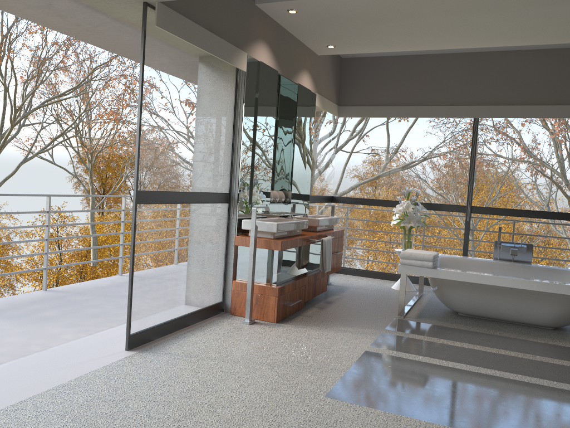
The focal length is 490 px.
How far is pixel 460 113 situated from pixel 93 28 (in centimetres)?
440

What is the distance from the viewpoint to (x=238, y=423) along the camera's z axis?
2417mm

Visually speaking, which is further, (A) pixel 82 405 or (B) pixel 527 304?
(B) pixel 527 304

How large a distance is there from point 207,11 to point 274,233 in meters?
1.87

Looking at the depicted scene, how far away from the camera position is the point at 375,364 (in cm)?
337

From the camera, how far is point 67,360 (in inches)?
122

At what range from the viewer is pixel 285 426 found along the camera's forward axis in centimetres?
242

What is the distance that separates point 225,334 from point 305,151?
2626 mm

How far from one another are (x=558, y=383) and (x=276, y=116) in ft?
12.0

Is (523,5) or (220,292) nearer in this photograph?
(523,5)

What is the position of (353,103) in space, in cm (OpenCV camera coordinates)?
(95, -145, 679)

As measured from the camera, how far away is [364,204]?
678cm

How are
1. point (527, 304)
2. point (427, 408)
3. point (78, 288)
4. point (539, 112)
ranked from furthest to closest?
1. point (539, 112)
2. point (78, 288)
3. point (527, 304)
4. point (427, 408)

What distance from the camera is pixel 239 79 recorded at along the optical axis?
4.39 metres

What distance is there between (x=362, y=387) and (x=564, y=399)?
1.22 metres

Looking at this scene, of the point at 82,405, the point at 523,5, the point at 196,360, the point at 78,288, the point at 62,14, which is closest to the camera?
the point at 82,405

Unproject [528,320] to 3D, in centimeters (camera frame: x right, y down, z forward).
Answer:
(228, 104, 461)

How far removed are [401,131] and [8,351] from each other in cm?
710

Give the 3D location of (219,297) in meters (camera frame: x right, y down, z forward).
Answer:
(-0.88, 1.18, 6.55)

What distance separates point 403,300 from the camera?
4695mm

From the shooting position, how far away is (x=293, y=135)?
5.45 meters

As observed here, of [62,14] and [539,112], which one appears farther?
[539,112]

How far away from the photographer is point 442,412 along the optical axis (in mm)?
2691
